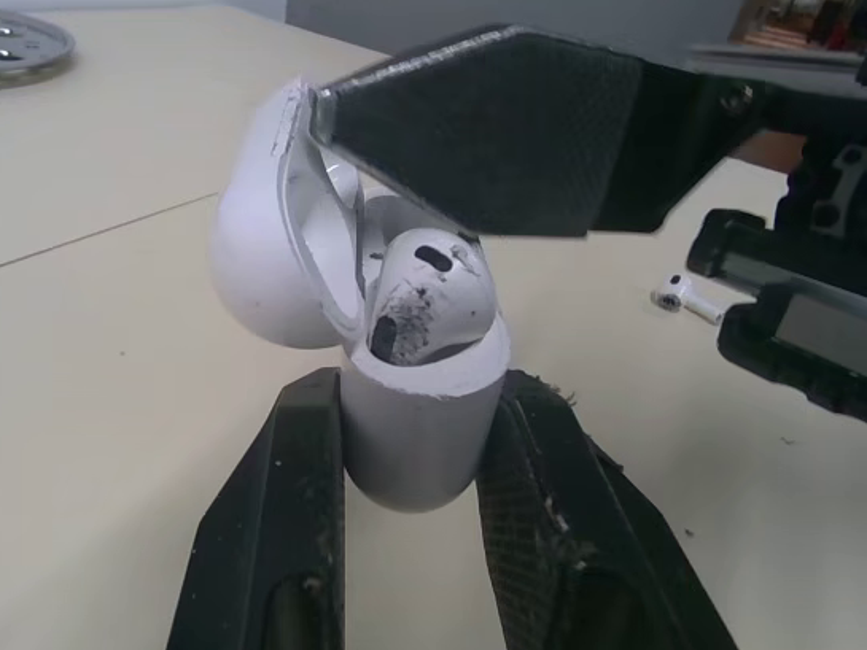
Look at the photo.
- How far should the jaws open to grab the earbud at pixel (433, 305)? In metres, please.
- About 0.014 m, judging by the image.
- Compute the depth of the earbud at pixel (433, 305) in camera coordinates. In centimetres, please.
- Maybe 6.9 cm.
